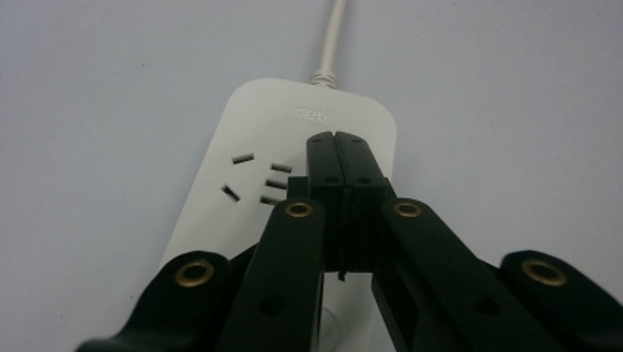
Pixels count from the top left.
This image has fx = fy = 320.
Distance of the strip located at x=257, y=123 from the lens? About 12.5 centimeters.
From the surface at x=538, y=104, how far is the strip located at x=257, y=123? Close to 15.4 centimeters.
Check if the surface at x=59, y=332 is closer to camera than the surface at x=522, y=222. Yes
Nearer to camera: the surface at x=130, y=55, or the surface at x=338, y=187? Pretty sure it's the surface at x=338, y=187.
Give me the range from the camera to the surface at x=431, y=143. Its depth is about 16.2 centimeters.
